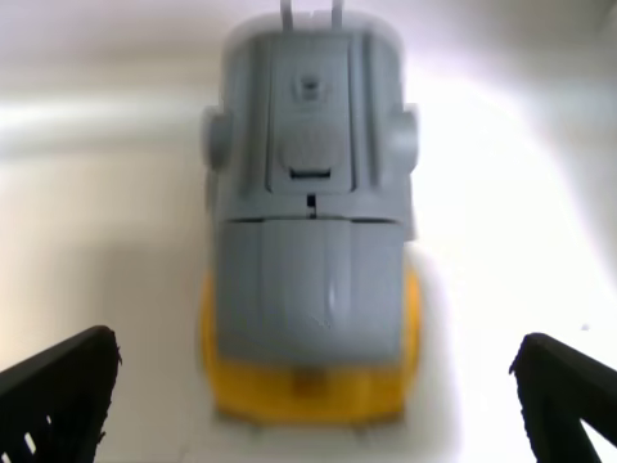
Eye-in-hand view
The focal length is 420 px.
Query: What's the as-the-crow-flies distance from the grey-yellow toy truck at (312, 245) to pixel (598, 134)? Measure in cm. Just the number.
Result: 14.2
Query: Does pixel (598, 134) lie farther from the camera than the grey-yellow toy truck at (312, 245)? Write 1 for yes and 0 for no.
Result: 1
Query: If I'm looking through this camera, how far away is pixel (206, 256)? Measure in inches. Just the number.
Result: 5.9
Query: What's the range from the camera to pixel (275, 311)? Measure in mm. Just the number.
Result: 84
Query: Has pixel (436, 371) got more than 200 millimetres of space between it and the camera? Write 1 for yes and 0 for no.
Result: 0
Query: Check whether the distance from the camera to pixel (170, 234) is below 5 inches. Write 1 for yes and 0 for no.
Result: 0
